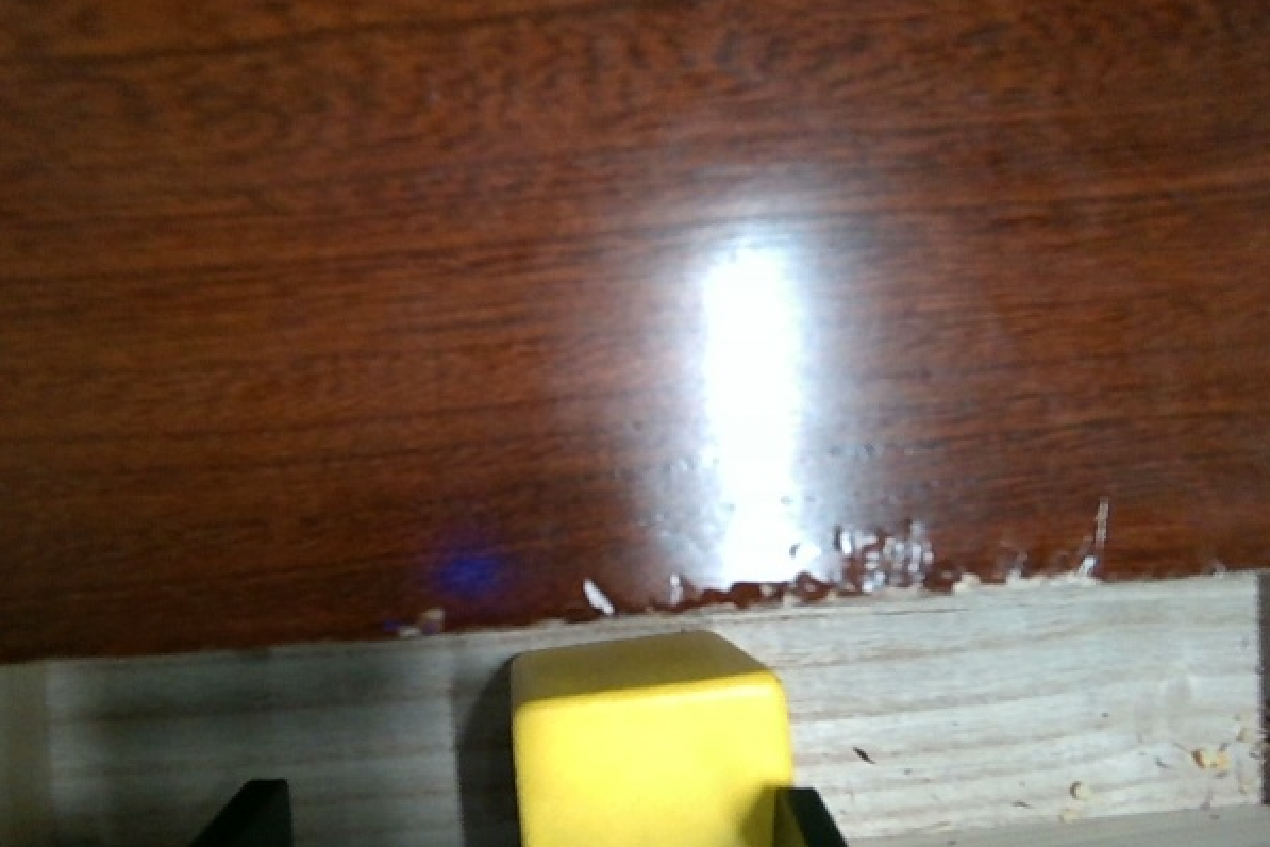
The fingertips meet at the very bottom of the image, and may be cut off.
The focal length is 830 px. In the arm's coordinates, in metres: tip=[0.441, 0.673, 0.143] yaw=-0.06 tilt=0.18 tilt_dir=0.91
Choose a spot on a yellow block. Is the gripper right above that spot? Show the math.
Yellow block: at (654, 748)
Where the gripper would land: (540, 807)
Error right in the image ~ 0.019 m
Error up in the image ~ 0.017 m
Image right, in the arm's axes = (cos(yaw), sin(yaw)) = (cos(-0.06), sin(-0.06)) = (0.998, -0.060)
Image up, in the arm's axes = (-sin(yaw), cos(yaw)) = (0.060, 0.998)
Move = error right * image right + error up * image up = 0.019 * (0.998, -0.060) + 0.017 * (0.060, 0.998) = (0.020, 0.016) m
Target = tip + move = (0.441, 0.673) + (0.020, 0.016) = (0.461, 0.689) m
Length of the move = sqrt(0.020**2 + 0.016**2) = 0.026 m
Lined up (within 0.02 m)? 0.026 >= 0.02, so no
